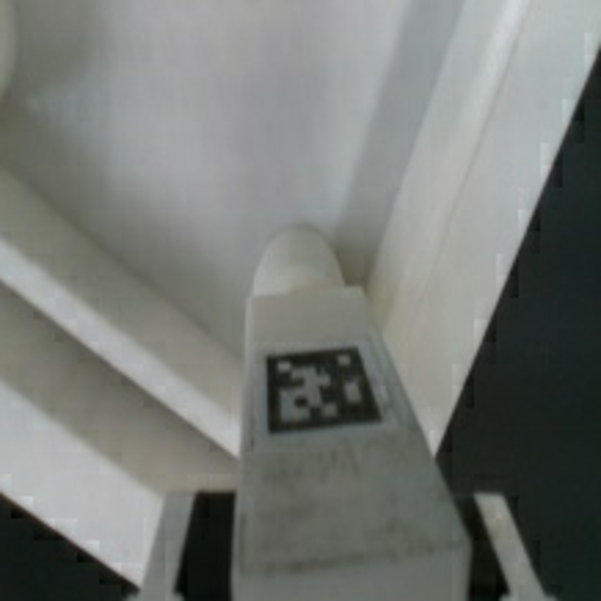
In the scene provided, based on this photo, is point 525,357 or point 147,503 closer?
point 147,503

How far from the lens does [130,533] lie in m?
0.136

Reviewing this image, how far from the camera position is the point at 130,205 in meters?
0.141

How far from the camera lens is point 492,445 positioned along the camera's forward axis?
6.58 inches

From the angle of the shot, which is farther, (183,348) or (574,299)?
(574,299)

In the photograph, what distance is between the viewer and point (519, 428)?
0.546 feet

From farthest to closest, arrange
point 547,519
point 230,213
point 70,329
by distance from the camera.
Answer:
point 547,519 → point 230,213 → point 70,329

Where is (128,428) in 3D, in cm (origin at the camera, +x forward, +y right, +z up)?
(13.9, -5.5, -2.3)

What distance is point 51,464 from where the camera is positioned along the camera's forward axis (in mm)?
131

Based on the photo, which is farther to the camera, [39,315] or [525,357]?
[525,357]

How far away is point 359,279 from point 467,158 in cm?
4.4

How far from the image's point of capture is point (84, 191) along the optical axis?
13.9 cm

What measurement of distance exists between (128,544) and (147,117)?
0.075m

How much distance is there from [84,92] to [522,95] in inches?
4.99

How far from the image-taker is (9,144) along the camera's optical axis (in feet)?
0.445

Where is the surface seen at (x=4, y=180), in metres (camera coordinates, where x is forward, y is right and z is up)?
(0.135, -0.091, 0.021)

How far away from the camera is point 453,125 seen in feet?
0.390

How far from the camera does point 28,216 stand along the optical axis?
0.431ft

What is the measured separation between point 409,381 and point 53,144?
0.385 ft

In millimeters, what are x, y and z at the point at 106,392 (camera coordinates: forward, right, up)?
(141, -62, -17)

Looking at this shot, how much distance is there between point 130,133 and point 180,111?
0.016 metres

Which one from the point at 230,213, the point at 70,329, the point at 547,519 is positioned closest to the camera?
the point at 70,329
